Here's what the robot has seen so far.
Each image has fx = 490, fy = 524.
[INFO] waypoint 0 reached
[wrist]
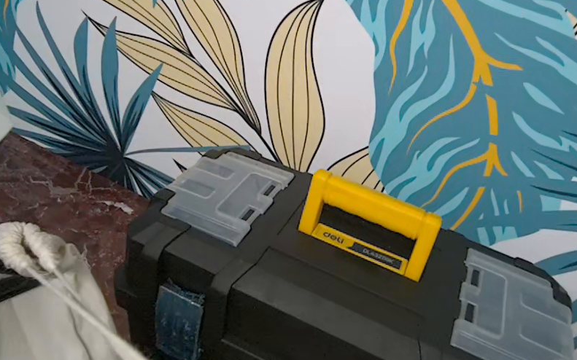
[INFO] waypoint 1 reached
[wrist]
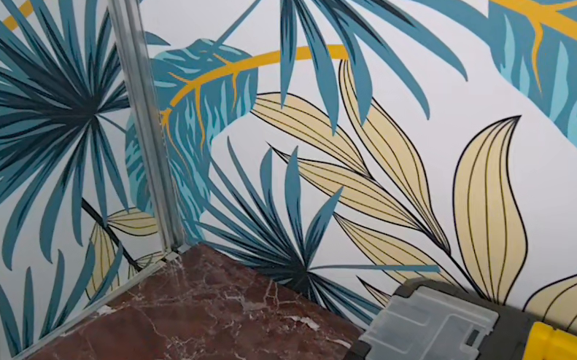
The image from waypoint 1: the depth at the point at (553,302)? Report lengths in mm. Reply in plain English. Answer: I'd say 517 millimeters.
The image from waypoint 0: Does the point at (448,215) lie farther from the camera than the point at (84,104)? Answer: No.
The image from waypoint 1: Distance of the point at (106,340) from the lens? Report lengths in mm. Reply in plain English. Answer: That's 725 millimeters.
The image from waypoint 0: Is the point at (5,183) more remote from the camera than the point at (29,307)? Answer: Yes.
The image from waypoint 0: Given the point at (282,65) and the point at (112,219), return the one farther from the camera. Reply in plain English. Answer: The point at (112,219) is further.
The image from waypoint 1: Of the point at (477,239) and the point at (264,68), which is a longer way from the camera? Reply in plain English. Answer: The point at (264,68) is more distant.
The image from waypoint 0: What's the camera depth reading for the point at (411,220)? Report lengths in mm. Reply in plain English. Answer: It's 433 millimeters away.
